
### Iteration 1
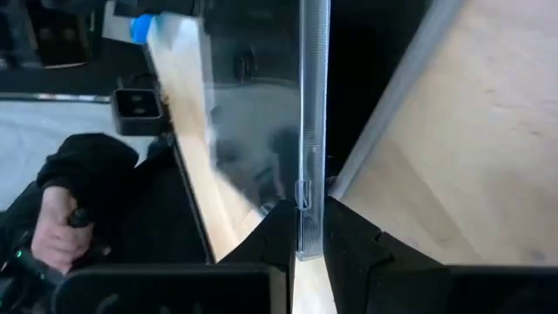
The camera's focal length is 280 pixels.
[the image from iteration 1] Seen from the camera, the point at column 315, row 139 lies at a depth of 98 mm.

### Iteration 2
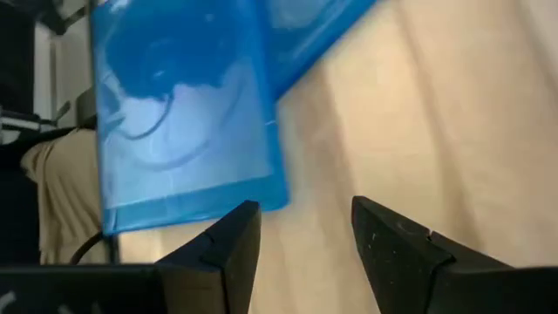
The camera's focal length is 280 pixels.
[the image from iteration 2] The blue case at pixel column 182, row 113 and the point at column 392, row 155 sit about 120 mm from each other.
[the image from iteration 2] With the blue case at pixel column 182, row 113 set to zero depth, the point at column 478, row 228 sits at -47 mm.
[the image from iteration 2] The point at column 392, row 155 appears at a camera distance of 139 mm.
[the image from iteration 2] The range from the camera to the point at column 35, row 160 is 637 mm.
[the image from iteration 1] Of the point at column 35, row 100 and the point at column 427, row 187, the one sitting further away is the point at column 35, row 100.
